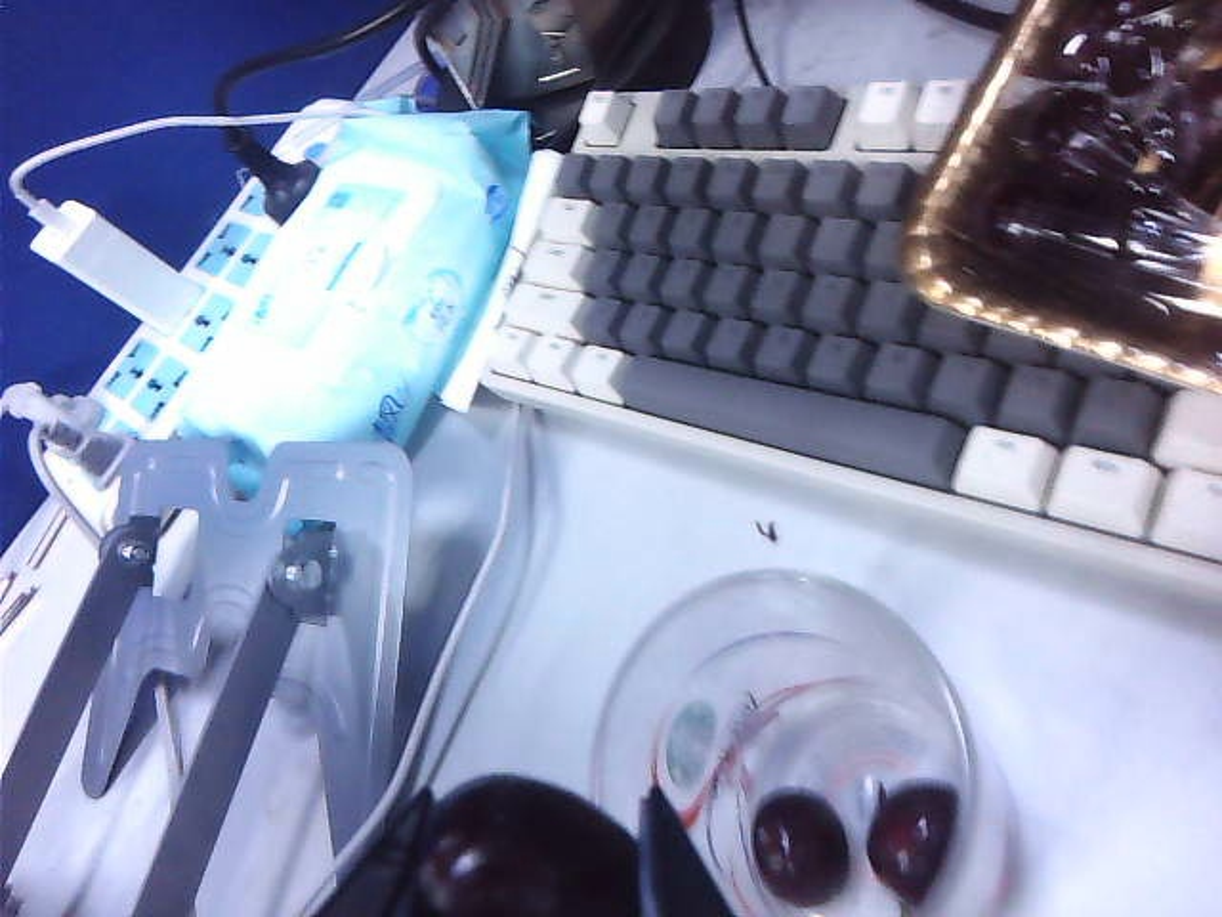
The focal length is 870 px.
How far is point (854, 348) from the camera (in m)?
0.26
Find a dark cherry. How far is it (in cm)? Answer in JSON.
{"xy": [799, 845], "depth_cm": 21.9}
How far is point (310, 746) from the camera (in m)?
0.35
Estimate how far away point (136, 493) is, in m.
0.40
